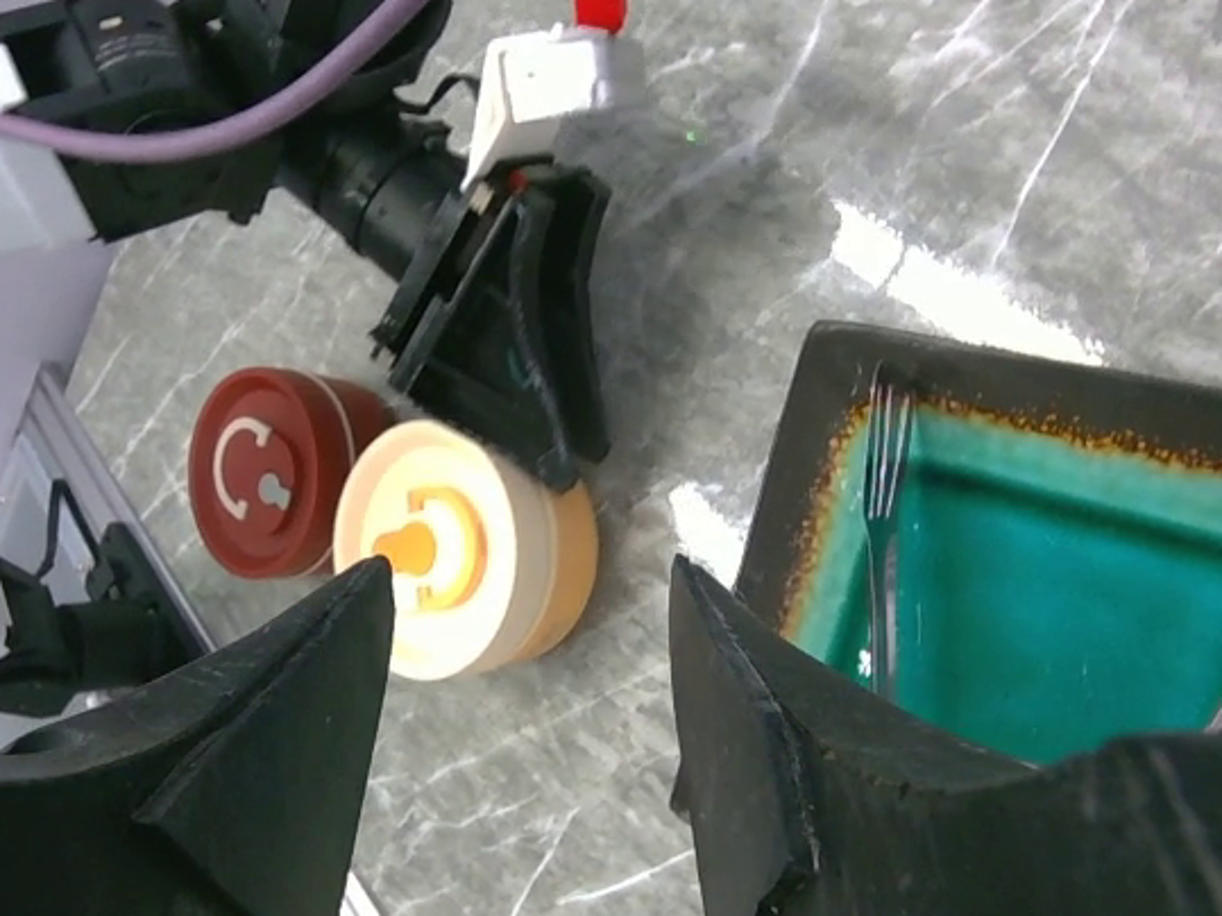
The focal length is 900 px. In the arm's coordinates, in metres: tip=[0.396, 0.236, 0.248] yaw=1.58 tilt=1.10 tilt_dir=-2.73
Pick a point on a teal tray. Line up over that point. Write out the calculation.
Teal tray: at (1082, 506)
Spot straight below the gripper: (917, 560)
Error right in the image ≈ 0.054 m
Error up in the image ≈ 0.019 m
Image right, in the arm's axes = (cos(yaw), sin(yaw)) = (cos(1.58), sin(1.58)) = (-0.009, 1.000)
Image up, in the arm's axes = (-sin(yaw), cos(yaw)) = (-1.000, -0.009)
Move = error right × image right + error up × image up = 0.054 × (-0.009, 1.000) + 0.019 × (-1.000, -0.009) = (-0.019, 0.054) m
Goal = tip + move = (0.396, 0.236) + (-0.019, 0.054) = (0.377, 0.290) m
Distance to move = √((-0.019)² + 0.054²) = 0.057 m
Lined up to begin with (within 0.02 m)? 0.057 ≥ 0.02, so no
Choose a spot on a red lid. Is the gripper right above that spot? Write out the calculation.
Red lid: at (282, 434)
Spot straight below the gripper: (917, 560)
Error right in the image ≈ -0.306 m
Error up in the image ≈ 0.065 m
Image right, in the arm's axes = (cos(yaw), sin(yaw)) = (cos(1.58), sin(1.58)) = (-0.009, 1.000)
Image up, in the arm's axes = (-sin(yaw), cos(yaw)) = (-1.000, -0.009)
Move = error right × image right + error up × image up = -0.306 × (-0.009, 1.000) + 0.065 × (-1.000, -0.009) = (-0.062, -0.307) m
Goal = tip + move = (0.396, 0.236) + (-0.062, -0.307) = (0.334, -0.071) m
Distance to move = √((-0.062)² + (-0.307)²) = 0.313 m
Lined up (within 0.02 m)? 0.313 ≥ 0.02, so no
